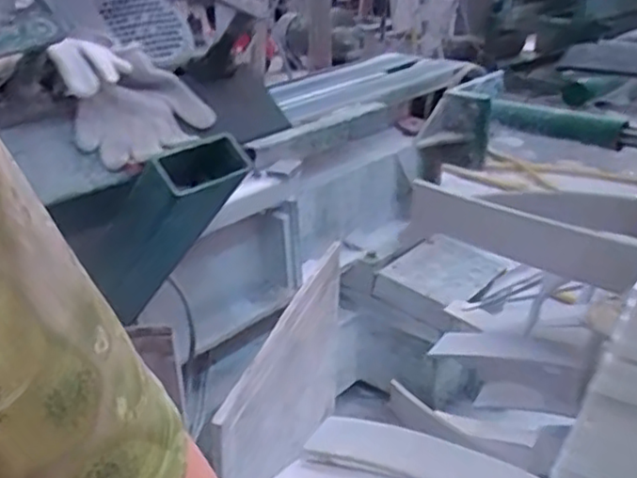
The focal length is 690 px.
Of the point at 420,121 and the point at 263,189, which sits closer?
the point at 263,189

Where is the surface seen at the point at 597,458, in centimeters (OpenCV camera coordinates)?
(15.9, 12.5, 39.4)

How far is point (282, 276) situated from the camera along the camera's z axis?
60.49 inches

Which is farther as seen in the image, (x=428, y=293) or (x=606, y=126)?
(x=606, y=126)

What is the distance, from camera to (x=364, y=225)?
5.891ft

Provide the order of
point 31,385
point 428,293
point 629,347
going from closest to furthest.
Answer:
point 31,385
point 629,347
point 428,293

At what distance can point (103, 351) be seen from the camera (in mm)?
252

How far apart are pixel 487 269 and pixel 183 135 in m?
1.306

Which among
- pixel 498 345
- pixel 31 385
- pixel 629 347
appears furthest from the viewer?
pixel 498 345

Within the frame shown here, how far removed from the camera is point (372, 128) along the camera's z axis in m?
1.624

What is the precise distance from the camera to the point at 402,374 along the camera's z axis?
69.37 inches

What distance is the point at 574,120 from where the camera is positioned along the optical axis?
2.051 metres

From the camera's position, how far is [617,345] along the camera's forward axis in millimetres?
359

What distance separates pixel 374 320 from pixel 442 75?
0.657 metres

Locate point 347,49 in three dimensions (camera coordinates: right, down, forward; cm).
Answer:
(9.3, -60.4, 219.2)

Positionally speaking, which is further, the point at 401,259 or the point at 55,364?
the point at 401,259

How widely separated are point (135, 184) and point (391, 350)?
47.78 inches

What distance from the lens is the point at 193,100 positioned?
74.9 centimetres

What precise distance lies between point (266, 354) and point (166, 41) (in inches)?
19.06

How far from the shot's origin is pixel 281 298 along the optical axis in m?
1.558

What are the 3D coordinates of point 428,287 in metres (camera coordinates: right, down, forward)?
(0.274, 0.121, 1.714)

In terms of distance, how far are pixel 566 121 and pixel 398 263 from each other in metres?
0.691

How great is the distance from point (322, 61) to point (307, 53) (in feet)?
0.210
